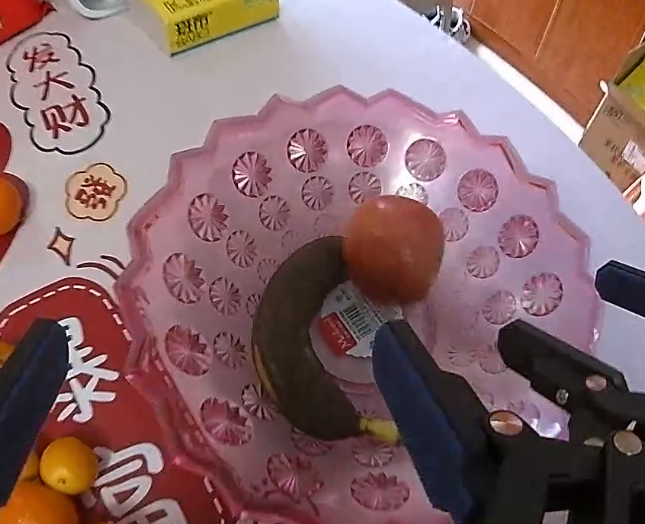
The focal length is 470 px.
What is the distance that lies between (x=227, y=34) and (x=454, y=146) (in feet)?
0.892

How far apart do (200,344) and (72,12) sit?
0.457 metres

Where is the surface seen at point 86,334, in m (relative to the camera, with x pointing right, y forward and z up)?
(-0.146, 0.268, -0.050)

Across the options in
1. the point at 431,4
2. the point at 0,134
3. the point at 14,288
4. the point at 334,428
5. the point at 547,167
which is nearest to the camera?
the point at 334,428

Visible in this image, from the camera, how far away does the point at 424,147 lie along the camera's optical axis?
319 millimetres

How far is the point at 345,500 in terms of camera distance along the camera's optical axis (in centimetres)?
19.8

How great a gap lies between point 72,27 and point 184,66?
16.7 cm

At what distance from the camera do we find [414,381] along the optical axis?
0.331 feet

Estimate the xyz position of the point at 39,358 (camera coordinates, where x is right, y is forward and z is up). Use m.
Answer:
(-0.061, 0.089, -0.023)

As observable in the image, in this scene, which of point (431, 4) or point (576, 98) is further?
point (576, 98)

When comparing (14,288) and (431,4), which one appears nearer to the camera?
(14,288)

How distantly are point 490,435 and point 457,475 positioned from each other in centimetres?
1.1

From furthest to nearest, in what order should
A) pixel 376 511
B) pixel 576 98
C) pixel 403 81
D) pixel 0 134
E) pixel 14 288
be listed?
pixel 576 98, pixel 403 81, pixel 0 134, pixel 14 288, pixel 376 511

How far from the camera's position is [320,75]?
0.418 m

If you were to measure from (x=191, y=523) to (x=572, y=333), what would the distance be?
23.9 centimetres

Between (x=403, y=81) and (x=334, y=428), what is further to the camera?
(x=403, y=81)

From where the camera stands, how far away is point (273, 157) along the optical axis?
11.80 inches

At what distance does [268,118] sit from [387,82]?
18.3 centimetres

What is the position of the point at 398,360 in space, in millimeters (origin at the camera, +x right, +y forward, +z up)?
(18, 109, -23)

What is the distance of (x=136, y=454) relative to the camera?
24.0 centimetres

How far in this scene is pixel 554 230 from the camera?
0.283 metres

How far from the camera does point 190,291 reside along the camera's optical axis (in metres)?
0.251

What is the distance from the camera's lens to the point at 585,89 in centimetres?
149.1
